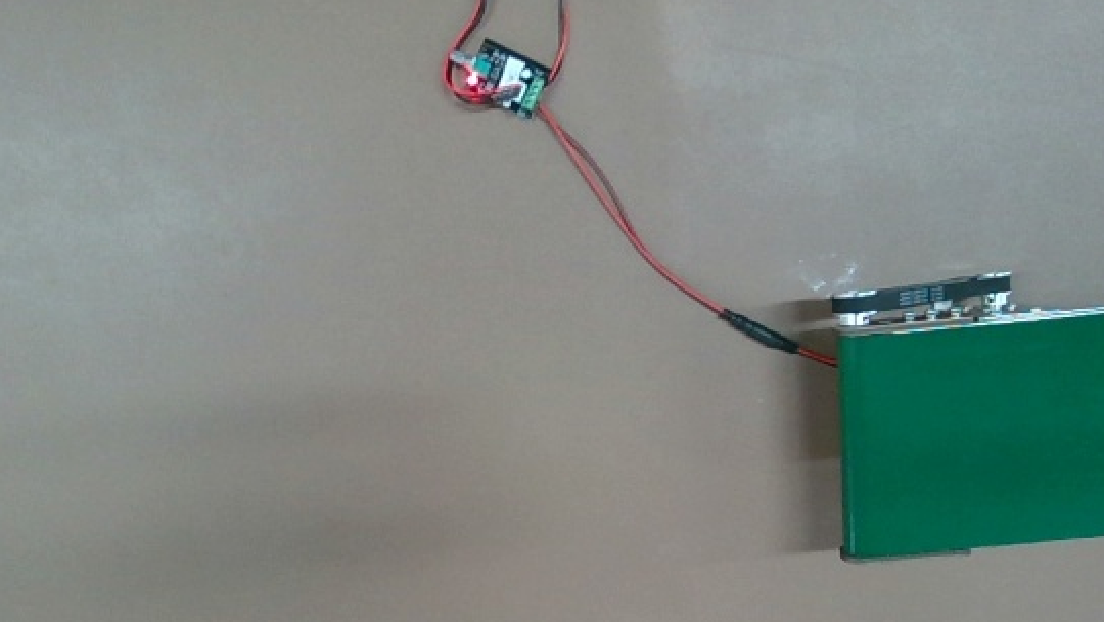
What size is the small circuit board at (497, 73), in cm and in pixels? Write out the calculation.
Physical size ≈ 5.0 cm
Edges: (473, 61), (541, 95)
Size in the image = √((541 − 473)² + (95 − 61)²) = 76 px
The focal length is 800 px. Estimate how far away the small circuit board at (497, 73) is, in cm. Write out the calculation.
Depth = focal length × physical size ÷ size in the image = 800 × 5.0 ÷ 76 = 52.6 cm
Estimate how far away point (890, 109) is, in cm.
52.6
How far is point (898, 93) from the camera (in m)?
0.524
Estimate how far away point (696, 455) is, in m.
0.585
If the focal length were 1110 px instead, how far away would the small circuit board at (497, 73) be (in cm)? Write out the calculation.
Depth = focal length × physical size ÷ size in the image = 1110 × 5.0 ÷ 76 = 73.0 cm
